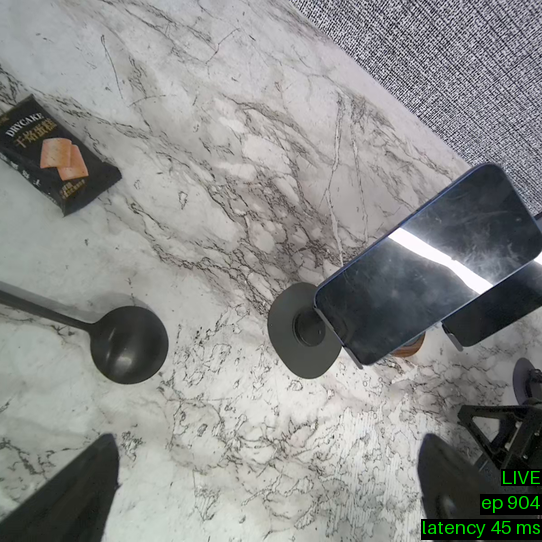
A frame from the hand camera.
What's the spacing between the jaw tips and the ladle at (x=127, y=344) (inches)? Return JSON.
{"value_in": 5.3}
